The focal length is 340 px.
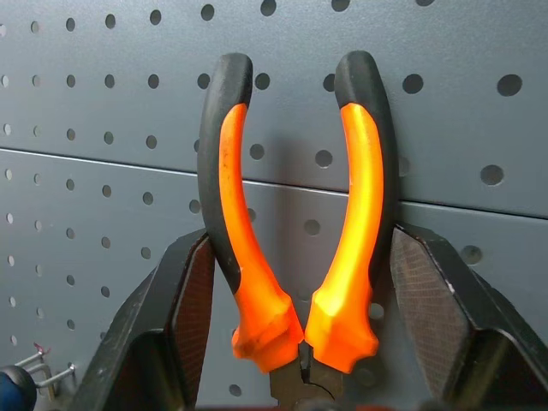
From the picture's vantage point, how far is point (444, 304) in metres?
0.07

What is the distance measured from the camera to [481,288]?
6.7cm

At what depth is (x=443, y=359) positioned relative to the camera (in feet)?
0.22

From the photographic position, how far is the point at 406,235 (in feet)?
0.29

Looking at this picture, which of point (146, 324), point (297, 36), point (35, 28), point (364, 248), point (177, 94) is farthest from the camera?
point (35, 28)

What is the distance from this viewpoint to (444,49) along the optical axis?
99mm

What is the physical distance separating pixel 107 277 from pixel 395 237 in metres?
0.14

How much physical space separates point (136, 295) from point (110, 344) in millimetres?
11

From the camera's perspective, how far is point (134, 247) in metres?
0.15

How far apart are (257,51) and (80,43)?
94 mm

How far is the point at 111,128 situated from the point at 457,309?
0.15m

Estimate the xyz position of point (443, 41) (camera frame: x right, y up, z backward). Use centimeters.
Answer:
(5.1, 4.9, -9.9)

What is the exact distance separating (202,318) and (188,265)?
0.049ft

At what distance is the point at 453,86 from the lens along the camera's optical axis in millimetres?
99

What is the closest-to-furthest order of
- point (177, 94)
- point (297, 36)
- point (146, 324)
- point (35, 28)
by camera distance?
point (146, 324) < point (297, 36) < point (177, 94) < point (35, 28)

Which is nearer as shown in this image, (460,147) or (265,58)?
(460,147)

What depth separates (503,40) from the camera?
0.09 metres

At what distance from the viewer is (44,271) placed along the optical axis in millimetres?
189

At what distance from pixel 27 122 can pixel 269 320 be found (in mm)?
179

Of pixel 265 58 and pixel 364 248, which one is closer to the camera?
pixel 364 248

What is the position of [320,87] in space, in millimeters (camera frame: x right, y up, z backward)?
(17, 40, -116)

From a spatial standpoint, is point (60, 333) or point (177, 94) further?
point (60, 333)

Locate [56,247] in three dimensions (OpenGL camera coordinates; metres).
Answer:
(-0.116, -0.022, -0.182)
